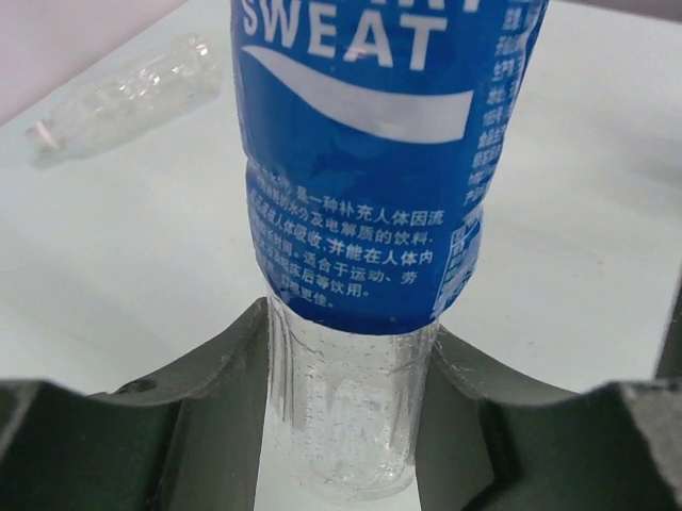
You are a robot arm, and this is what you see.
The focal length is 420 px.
Does the surface at 189,71 lie farther from the camera than the surface at 441,160? (Y/N) Answer: Y
What's the z-distance of the surface at 70,317 from the camera? [centimetres] Answer: about 34.5 cm
hey which is further back, the surface at 53,17 or the surface at 61,357 Answer: the surface at 53,17
Distance from camera to the surface at 164,133 minus distance to the surface at 404,336: what is it? [centimetres] Answer: about 37.4 cm
Say how far the surface at 53,17 is from the surface at 441,160. [centimetres] Answer: about 63.2 cm
